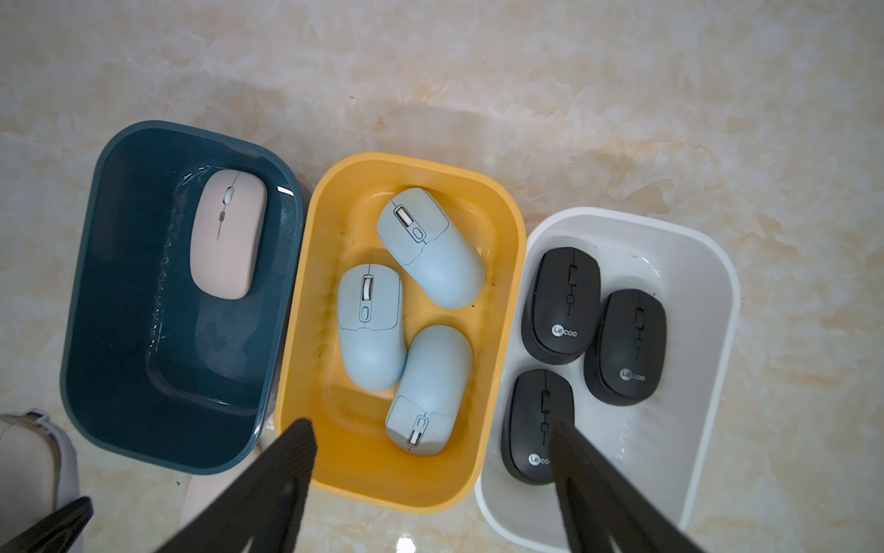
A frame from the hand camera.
Prompt: Would the hand remain short of the yellow bin near (363, 469) following a 4.8 centimetres forward move along its axis? Answer yes or no.
Response: Yes.

Prompt: You're looking through the wrist camera. How would you move to aim straight at the yellow bin near (363, 469)?
Response: Left 6.0 centimetres, down 16.9 centimetres.

Prompt: pointing line of jaws within 3.4 centimetres of the light blue mouse near (369, 291)
Answer yes or no.
Response: No.

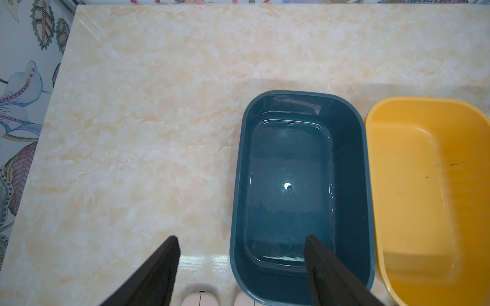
Prompt: Would the hand remain short of the dark blue bin near (303, 187) following a 38 centimetres forward move along its axis? Answer yes or no.
Response: No.

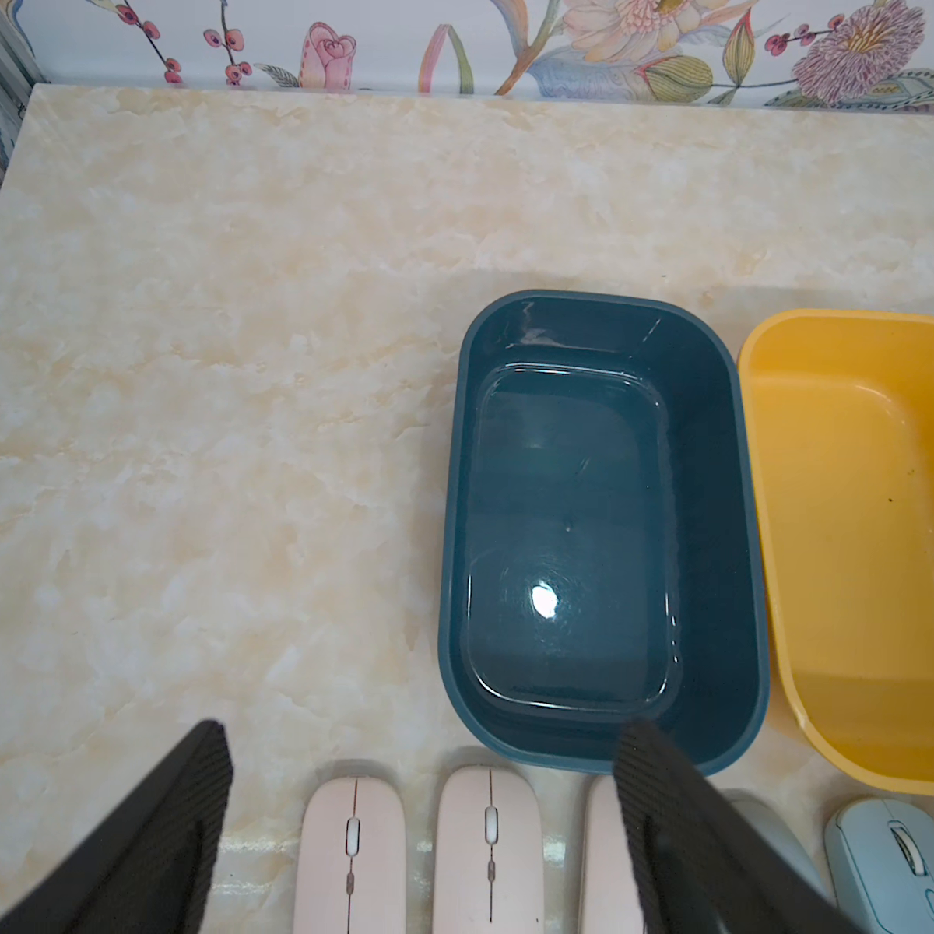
Prompt: Would the hand remain short of the dark blue bin near (602, 614) following a 40 centimetres forward move along its axis? Answer yes or no.
Response: No.

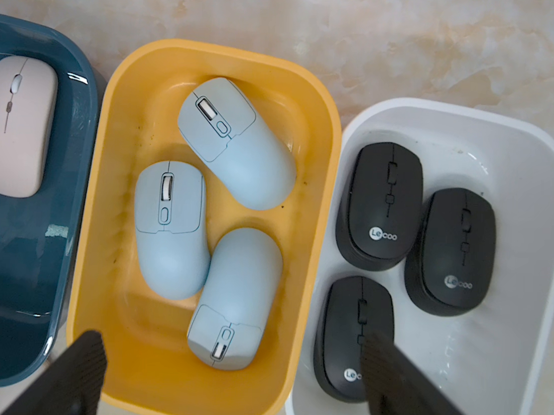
Prompt: Would the hand remain short of the yellow bin near (161, 384) following a 4 centimetres forward move along its axis? Answer yes or no.
Response: Yes.

